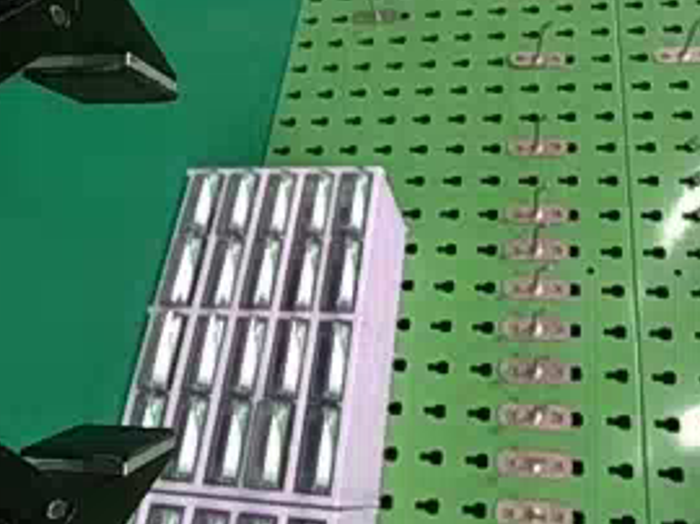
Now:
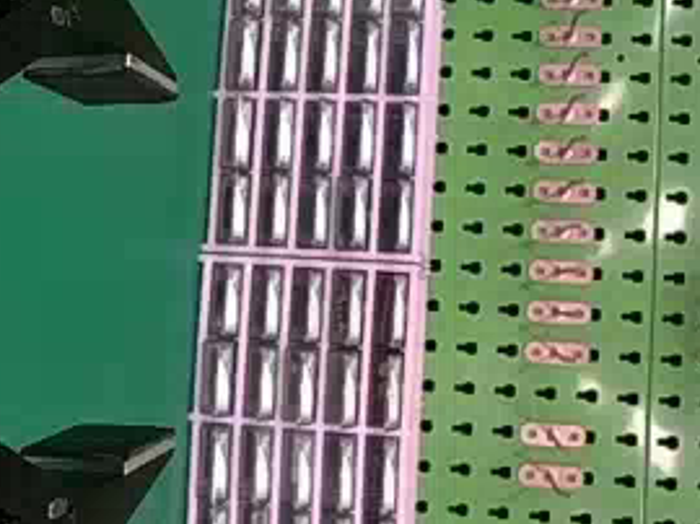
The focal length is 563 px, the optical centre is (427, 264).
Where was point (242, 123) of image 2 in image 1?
[167, 340]
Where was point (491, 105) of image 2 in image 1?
[453, 319]
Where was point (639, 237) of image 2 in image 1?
[626, 473]
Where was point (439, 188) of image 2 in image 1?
[395, 409]
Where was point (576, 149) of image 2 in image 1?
[547, 367]
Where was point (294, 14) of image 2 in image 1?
[236, 232]
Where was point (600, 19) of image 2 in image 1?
[566, 233]
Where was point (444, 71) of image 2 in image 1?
[406, 285]
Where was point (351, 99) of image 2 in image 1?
[283, 317]
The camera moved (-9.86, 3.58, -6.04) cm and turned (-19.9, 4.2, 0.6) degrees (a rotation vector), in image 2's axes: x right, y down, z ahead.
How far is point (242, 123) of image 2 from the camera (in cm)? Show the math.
Same point in image 1: (167, 340)
Lens distortion: small
Without the rotation = (167, 340) rotated by (19.9, -4.2, -0.6) degrees = (111, 144)
Parallax in x = 111 − 242 = -131 px
Pixels from centre = 111 − 427 = -316 px
Depth = (focal length × move right − pixels from centre × move ahead) / parallax = (563 × (-9.86) − (-316) × (-6.04)) / (-131) = (-5551.18 − 1908.64) / (-131) = -7459.82 / (-131) = 56.9 cm
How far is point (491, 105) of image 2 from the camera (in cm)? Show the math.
Same point in image 1: (453, 319)
Lens distortion: small
Without the rotation = (453, 319) rotated by (19.9, -4.2, -0.6) degrees = (411, 120)
Parallax in x = 411 − 491 = -80 px
Pixels from centre = 411 − 427 = -16 px
Depth = (focal length × move right − pixels from centre × move ahead) / parallax = (563 × (-9.86) − (-16) × (-6.04)) / (-80) = (-5551.18 − 96.64) / (-80) = -5647.82 / (-80) = 70.6 cm
